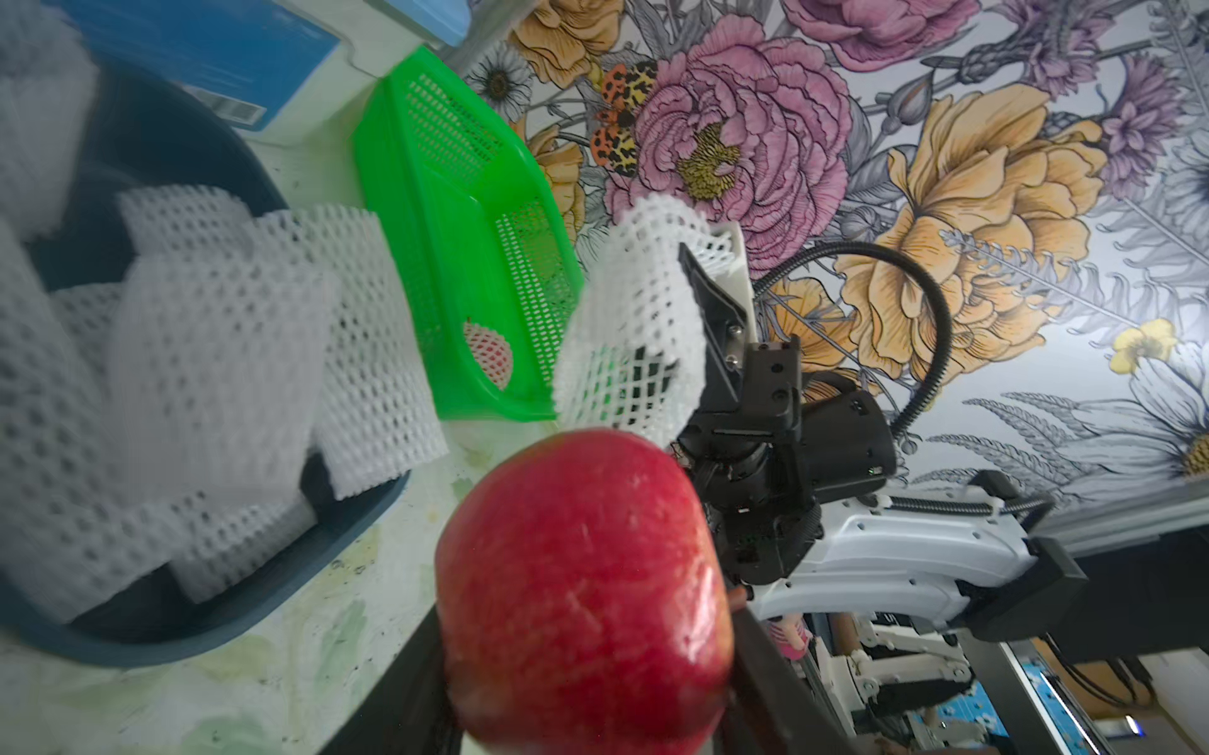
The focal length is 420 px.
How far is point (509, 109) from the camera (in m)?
0.725
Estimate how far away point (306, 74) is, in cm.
28.7
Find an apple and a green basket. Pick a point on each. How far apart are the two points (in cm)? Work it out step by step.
Apple: pixel (585, 617), depth: about 6.3 cm
Green basket: pixel (459, 197), depth: about 55.0 cm
Gap across the image: about 29.3 cm
Depth gap = 55.0 - 6.3 = 48.7 cm
Total distance = sqrt(gap across the image^2 + depth gap^2) = sqrt(29.3^2 + 48.7^2) = 56.8 cm
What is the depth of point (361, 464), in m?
0.215
